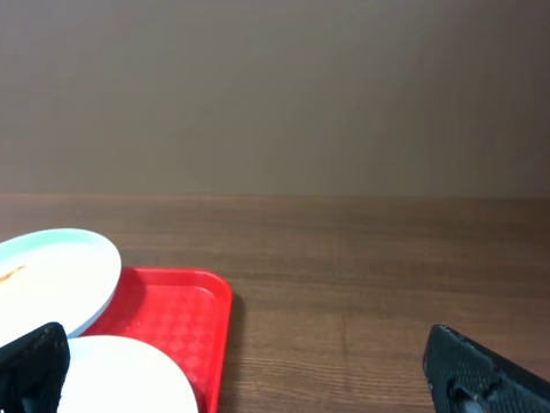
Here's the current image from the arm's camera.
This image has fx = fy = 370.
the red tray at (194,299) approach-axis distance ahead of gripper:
0.24 m.
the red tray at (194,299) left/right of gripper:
Left.
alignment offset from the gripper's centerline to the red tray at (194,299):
Left: 0.06 m, down: 0.18 m.
